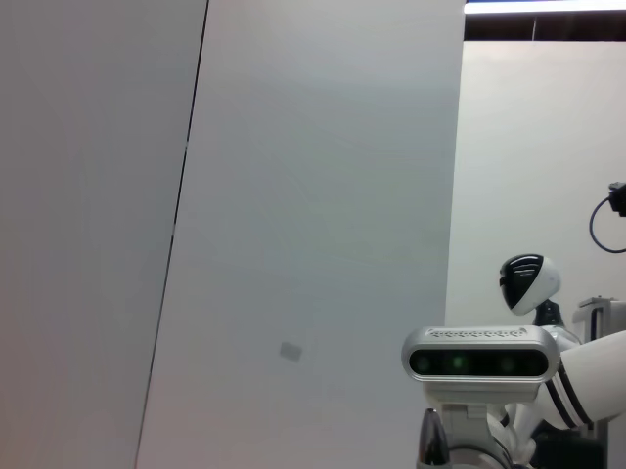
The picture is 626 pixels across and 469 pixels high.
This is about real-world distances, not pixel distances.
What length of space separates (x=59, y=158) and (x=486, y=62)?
263.9 cm

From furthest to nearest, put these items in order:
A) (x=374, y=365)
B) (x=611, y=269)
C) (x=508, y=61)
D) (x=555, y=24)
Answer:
(x=555, y=24) > (x=508, y=61) > (x=611, y=269) > (x=374, y=365)

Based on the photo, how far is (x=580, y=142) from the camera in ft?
8.750

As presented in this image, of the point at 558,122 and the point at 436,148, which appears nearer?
the point at 436,148

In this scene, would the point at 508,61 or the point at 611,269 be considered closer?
the point at 611,269

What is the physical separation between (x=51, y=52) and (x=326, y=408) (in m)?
0.539

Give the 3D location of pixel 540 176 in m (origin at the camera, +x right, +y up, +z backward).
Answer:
(1.034, 0.269, -2.653)

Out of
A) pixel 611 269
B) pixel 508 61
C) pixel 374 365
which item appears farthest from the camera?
pixel 508 61

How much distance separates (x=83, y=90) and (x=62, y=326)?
26.2 centimetres

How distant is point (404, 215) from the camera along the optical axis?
825 millimetres

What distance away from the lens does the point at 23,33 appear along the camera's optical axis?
568 millimetres

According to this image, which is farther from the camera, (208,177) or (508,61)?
(508,61)

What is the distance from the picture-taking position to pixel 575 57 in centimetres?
281.5

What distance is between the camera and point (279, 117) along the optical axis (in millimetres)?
884

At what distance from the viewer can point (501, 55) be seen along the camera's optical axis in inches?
113.76

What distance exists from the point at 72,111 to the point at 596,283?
2.362 meters

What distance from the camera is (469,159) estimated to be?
2727 mm

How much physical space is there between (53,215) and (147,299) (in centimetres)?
23.3

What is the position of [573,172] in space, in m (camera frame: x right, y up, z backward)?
(1.170, 0.283, -2.631)

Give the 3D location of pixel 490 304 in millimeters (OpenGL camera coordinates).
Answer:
(768, -282, -2497)

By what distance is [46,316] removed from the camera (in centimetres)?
63.0

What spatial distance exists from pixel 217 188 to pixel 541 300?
4.824 ft

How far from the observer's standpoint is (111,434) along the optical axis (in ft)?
2.543
